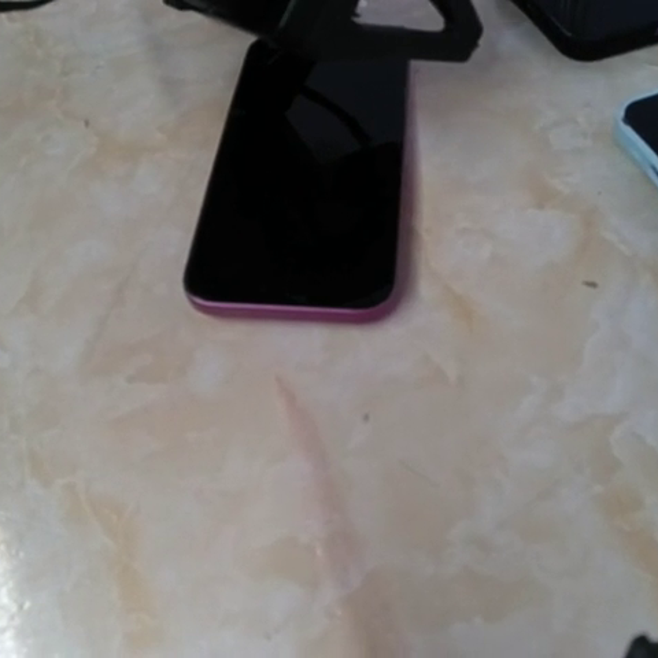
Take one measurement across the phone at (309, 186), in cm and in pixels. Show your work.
Actual span ≈ 7.2 cm
Edge pixels: (212, 174), (401, 198)
Span in pixels = sqrt((401 - 212)^2 + (198 - 174)^2) = 191 px
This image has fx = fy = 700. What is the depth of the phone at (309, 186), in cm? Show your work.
Distance = focal length * actual span / span in pixels = 700 * 7.2 / 191 = 26.4 cm
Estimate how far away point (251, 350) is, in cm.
22.5
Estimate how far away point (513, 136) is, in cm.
26.0
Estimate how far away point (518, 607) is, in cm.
17.5
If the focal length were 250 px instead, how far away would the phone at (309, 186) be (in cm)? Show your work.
Distance = focal length * actual span / span in pixels = 250 * 7.2 / 191 = 9.4 cm
